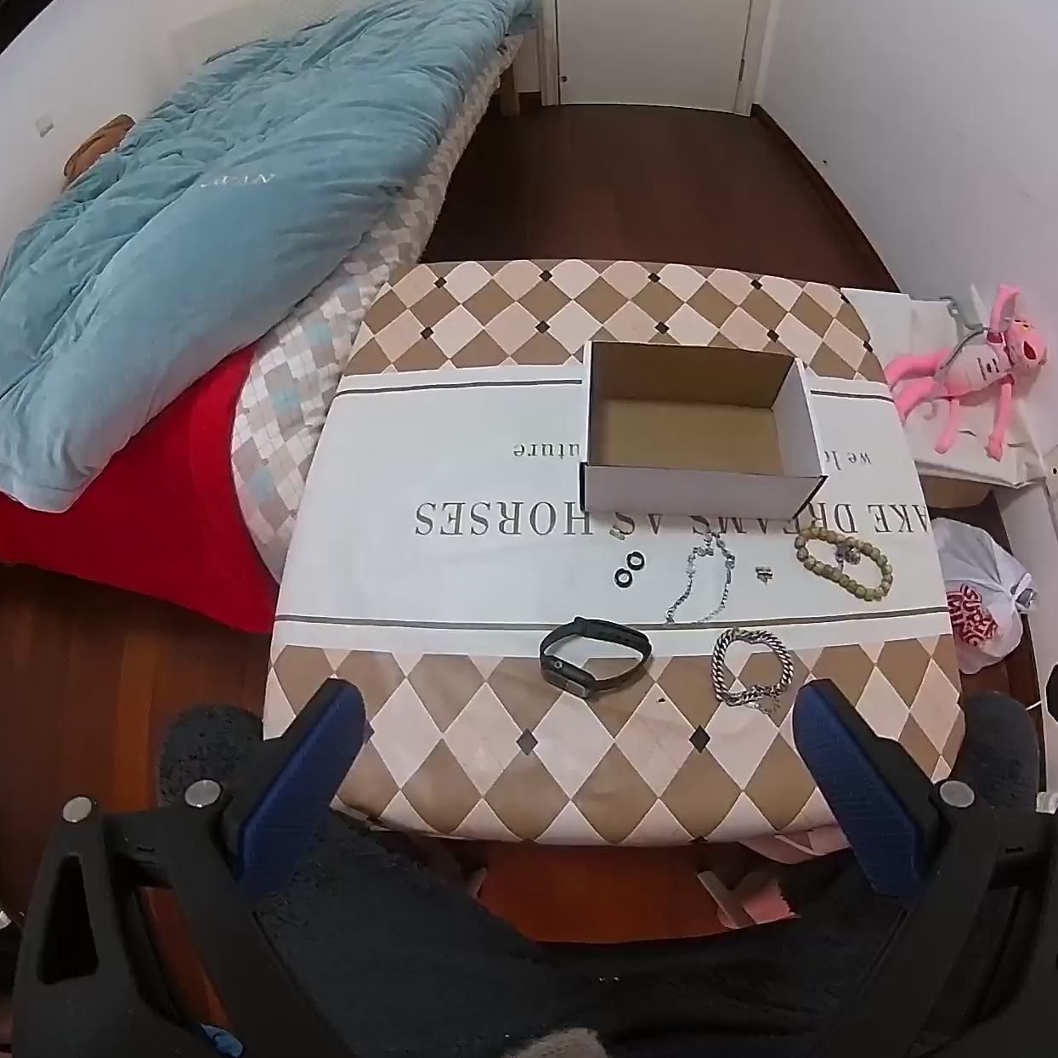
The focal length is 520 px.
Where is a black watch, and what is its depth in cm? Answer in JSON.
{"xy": [560, 672], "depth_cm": 33.4}
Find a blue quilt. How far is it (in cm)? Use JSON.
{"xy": [234, 196], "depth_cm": 38.0}
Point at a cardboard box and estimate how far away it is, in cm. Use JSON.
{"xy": [687, 430], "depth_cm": 44.5}
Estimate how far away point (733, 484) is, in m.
0.363
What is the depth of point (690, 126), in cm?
163.9
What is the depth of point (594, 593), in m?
0.387
